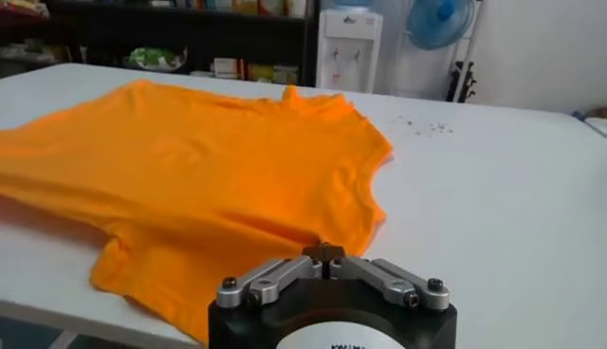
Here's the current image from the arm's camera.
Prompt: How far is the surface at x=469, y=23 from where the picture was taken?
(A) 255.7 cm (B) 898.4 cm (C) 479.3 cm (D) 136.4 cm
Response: D

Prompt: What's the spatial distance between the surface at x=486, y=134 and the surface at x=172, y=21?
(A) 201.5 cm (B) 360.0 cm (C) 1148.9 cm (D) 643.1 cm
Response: A

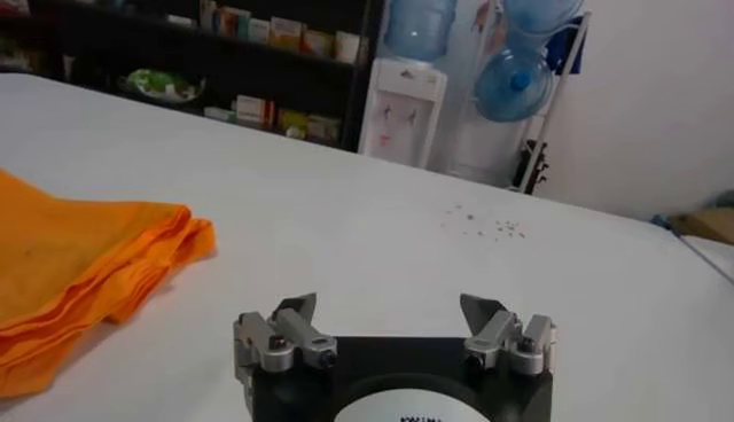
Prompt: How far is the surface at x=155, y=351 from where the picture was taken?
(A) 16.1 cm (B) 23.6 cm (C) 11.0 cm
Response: B

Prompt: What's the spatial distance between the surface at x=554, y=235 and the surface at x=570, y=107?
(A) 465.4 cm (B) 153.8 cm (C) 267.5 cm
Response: B

